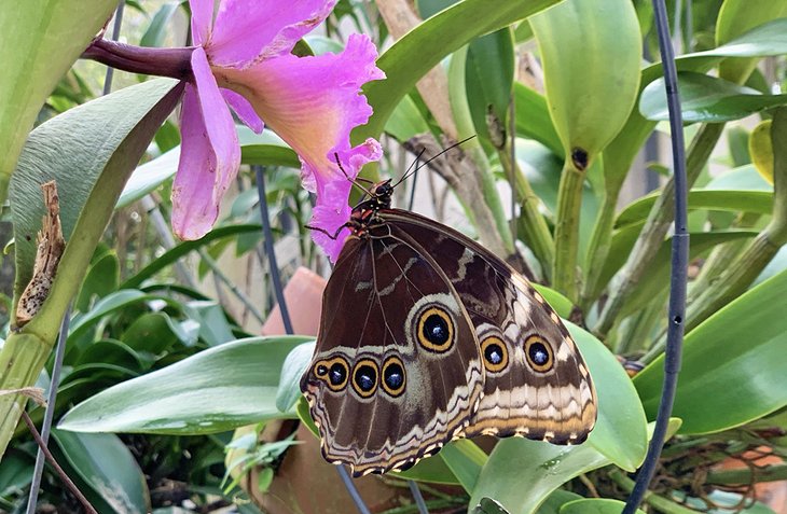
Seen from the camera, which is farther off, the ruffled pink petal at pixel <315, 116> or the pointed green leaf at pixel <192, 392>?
the pointed green leaf

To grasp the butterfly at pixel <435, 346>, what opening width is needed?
72 mm

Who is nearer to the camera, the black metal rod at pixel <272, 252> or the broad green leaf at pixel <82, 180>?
the broad green leaf

